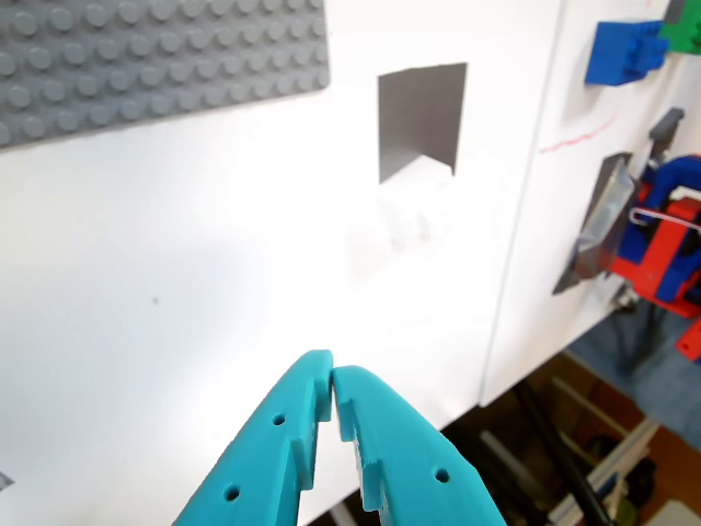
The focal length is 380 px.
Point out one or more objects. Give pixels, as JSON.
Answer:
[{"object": "baseplate", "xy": [144, 55]}, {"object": "white brick", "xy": [411, 218]}]

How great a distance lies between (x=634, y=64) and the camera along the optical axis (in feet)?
0.615
